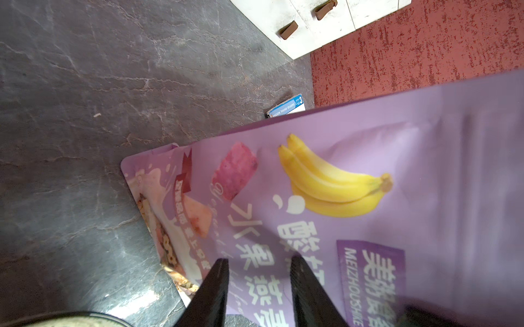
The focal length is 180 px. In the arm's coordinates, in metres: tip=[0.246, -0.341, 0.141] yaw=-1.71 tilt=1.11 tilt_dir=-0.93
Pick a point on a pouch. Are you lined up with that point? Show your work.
Pouch: at (368, 158)
Going straight down, the gripper lands at: (246, 263)
Offset right in the picture ≈ -0.004 m
Offset up in the picture ≈ 0.046 m
Picture right, in the arm's axes = (cos(yaw), sin(yaw)) = (cos(-1.71), sin(-1.71)) = (-0.139, -0.990)
Picture up, in the arm's axes = (-sin(yaw), cos(yaw)) = (0.990, -0.139)
Move = offset right × picture right + offset up × picture up = -0.004 × (-0.139, -0.990) + 0.046 × (0.990, -0.139) = (0.046, -0.002) m
New position = tip + move = (0.246, -0.341) + (0.046, -0.002) = (0.292, -0.343) m
Distance to move = √(0.046² + (-0.002)²) = 0.046 m
Lined up (within 0.02 m)? 0.046 ≥ 0.02, so no
